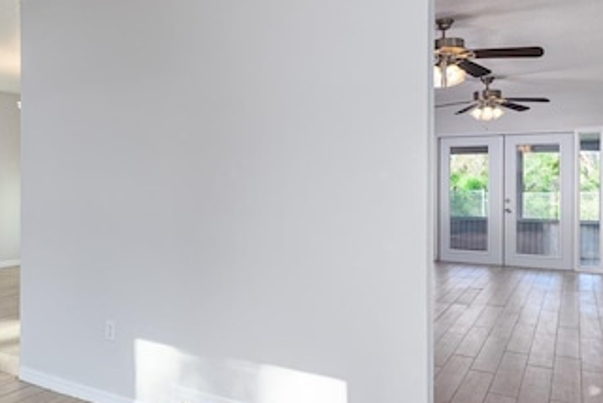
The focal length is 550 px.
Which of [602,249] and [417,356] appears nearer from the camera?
[417,356]

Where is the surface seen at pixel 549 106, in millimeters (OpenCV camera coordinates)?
(3327, -1290, 8112)

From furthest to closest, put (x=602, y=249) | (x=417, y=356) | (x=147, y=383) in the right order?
(x=602, y=249) → (x=147, y=383) → (x=417, y=356)

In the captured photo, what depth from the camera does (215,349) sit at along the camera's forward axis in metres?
2.83

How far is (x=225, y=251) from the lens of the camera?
2809mm

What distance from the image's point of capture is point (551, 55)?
18.6ft

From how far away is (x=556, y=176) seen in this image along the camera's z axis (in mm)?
8183

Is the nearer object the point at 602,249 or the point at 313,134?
the point at 313,134

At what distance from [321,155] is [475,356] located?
225cm

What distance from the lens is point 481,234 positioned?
8.77 m

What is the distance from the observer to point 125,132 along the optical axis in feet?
10.2

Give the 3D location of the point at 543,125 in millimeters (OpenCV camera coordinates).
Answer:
(3273, -1039, 8149)

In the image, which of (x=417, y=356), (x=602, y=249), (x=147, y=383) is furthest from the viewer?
(x=602, y=249)

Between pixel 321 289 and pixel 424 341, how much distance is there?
0.50 m

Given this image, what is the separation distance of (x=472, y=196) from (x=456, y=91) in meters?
1.92

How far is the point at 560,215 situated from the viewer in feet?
26.9

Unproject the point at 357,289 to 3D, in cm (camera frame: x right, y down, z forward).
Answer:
(23, 39, 250)

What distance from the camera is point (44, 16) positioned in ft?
11.2

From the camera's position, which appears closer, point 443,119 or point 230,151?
point 230,151

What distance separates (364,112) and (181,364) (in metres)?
1.64

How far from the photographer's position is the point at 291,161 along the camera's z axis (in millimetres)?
2645

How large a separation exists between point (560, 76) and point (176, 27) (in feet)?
17.5

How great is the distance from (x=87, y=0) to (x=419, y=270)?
248 cm
